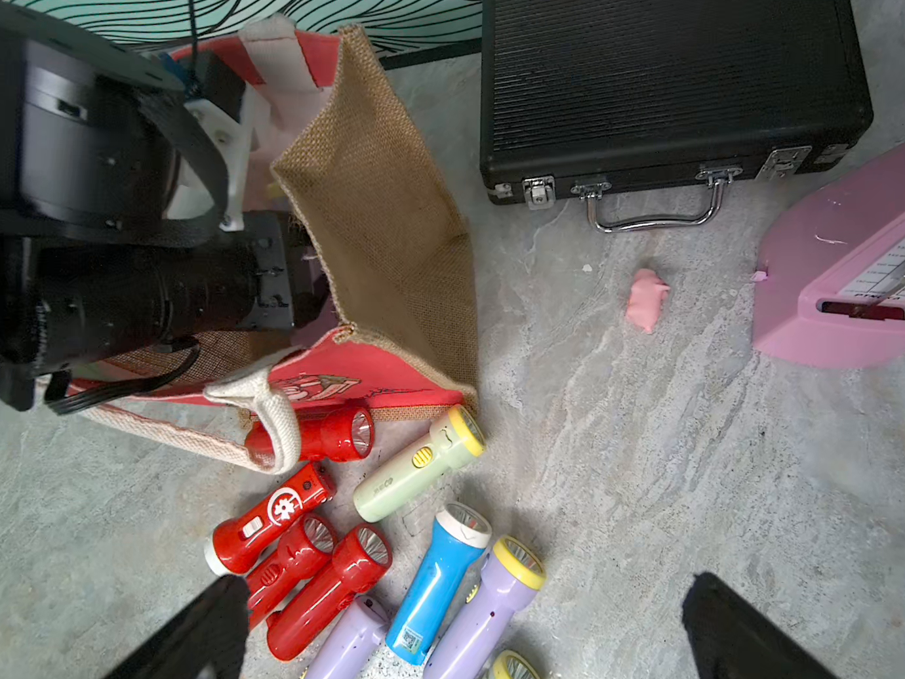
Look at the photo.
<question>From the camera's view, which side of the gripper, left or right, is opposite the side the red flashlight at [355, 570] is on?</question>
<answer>right</answer>
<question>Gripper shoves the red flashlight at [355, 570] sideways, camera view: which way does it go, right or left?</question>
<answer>left</answer>
